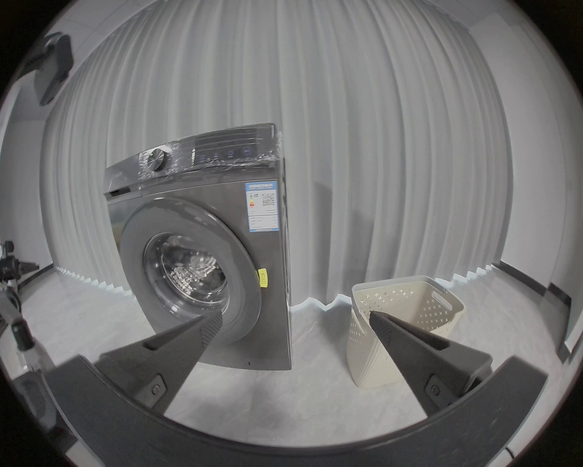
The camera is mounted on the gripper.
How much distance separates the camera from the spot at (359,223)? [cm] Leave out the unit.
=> 79.2
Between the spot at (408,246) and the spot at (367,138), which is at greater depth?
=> spot at (408,246)
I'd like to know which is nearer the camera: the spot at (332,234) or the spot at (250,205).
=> spot at (250,205)
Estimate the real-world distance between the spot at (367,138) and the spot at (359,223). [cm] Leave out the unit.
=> 43.1
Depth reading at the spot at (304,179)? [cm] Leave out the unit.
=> 74.8
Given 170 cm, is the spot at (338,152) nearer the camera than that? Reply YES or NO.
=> YES.
